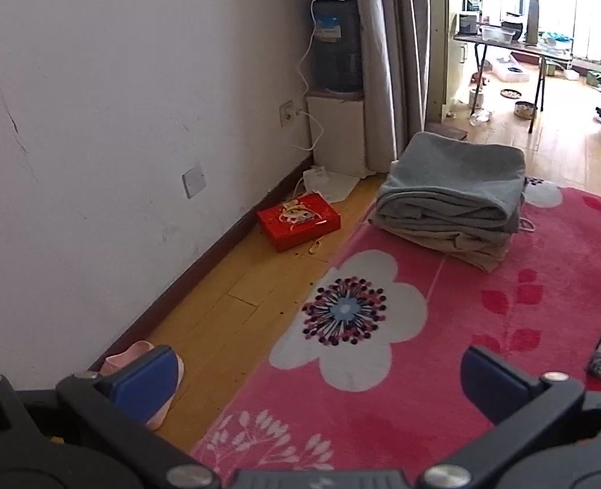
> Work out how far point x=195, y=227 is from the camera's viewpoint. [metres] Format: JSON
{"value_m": 1.380}
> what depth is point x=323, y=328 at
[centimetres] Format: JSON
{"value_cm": 62.0}
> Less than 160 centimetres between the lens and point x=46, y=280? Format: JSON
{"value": true}
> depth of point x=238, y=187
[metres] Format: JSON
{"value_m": 1.514}
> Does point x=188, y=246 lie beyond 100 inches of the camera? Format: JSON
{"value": false}
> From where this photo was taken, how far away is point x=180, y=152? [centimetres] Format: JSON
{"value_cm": 125.3}
